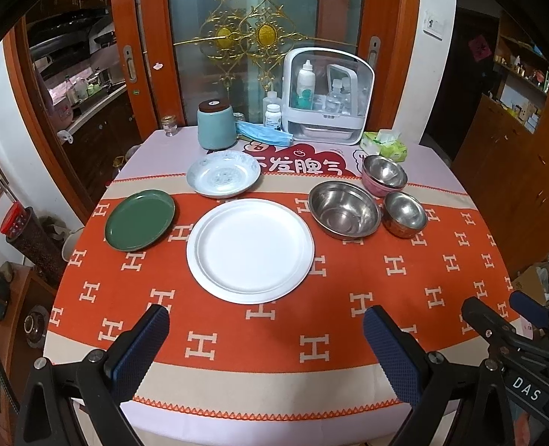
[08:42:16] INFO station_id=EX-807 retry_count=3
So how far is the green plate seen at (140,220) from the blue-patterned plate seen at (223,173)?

0.230 m.

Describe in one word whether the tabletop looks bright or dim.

Bright

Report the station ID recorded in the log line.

The station ID is EX-807.

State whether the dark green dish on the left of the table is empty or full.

It is empty

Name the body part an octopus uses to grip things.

An octopus grips things with the suckers on its arms.

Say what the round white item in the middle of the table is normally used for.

Serving food

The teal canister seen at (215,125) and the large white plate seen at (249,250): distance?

0.380 m.

